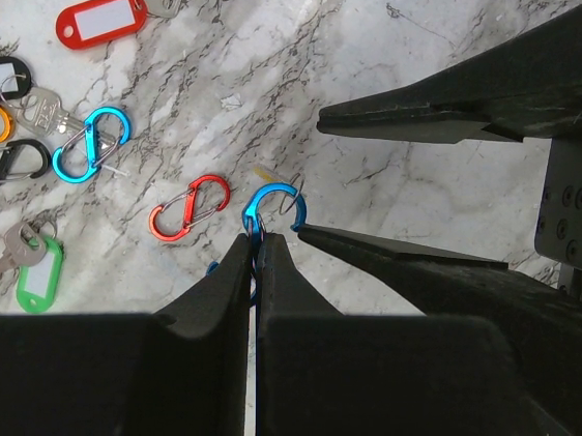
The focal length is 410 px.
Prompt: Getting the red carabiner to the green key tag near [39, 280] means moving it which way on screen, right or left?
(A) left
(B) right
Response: A

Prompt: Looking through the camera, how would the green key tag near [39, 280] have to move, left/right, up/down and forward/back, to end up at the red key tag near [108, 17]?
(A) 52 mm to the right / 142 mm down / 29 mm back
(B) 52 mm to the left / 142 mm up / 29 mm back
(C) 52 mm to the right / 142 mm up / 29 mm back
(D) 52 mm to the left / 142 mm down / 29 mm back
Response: C

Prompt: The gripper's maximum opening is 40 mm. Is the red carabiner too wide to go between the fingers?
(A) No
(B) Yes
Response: A

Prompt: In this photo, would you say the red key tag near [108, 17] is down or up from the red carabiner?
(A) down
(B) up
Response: B

